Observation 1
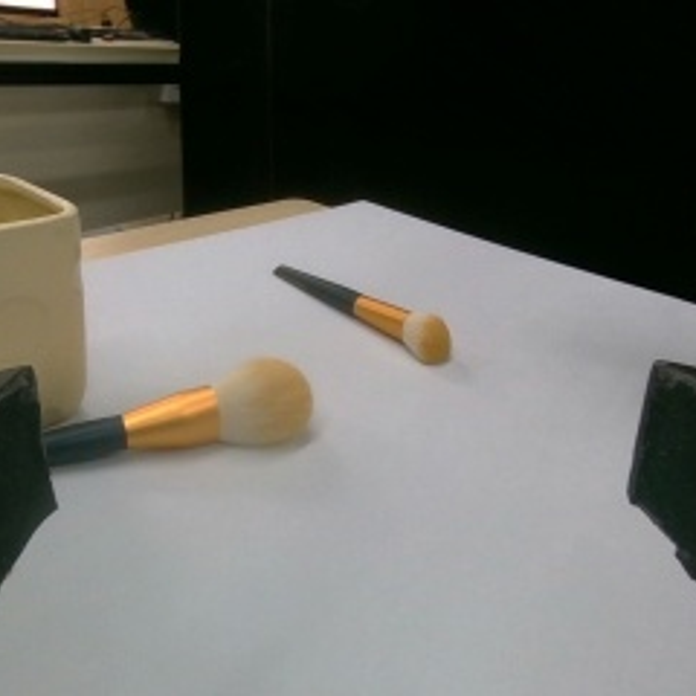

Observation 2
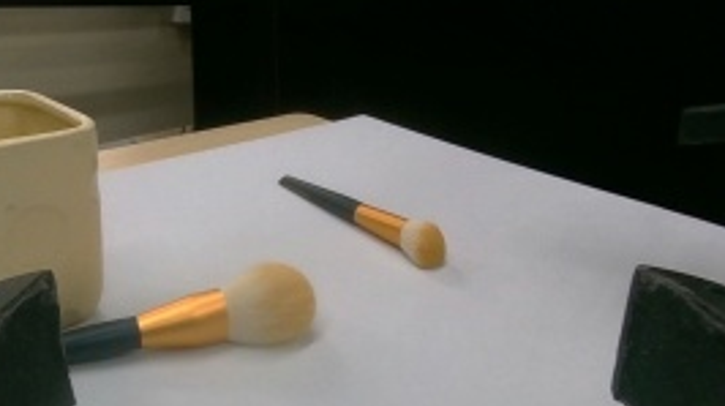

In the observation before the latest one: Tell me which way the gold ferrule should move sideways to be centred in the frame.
right
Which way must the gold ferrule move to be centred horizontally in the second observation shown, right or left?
right
